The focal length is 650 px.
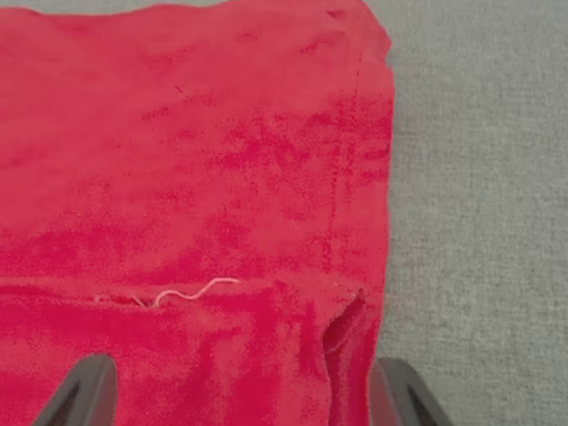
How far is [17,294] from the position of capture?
0.19 meters

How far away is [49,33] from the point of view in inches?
11.31

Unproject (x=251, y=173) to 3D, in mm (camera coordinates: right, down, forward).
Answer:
(-12, -13, 227)

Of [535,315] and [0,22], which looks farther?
[0,22]

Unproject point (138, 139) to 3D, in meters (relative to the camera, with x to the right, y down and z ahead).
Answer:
(-0.055, -0.027, 0.241)

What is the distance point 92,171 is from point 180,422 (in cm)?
10.5

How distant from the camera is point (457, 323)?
7.73 inches

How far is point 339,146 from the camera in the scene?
0.23 metres

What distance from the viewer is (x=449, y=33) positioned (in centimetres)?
29.7

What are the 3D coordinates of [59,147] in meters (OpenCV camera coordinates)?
(-0.085, -0.024, 0.240)

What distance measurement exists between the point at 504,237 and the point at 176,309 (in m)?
0.11

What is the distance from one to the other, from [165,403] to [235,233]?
0.205 feet

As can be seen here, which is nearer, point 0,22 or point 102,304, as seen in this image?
point 102,304

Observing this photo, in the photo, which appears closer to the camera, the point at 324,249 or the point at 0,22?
the point at 324,249

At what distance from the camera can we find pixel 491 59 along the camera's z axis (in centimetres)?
28.4

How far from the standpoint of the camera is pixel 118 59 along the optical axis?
0.27 metres

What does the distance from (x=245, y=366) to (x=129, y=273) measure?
5.3cm

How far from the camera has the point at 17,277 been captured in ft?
0.65

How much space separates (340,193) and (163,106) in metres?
0.08

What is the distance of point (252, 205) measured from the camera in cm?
21.8

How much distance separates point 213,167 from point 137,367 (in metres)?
0.08
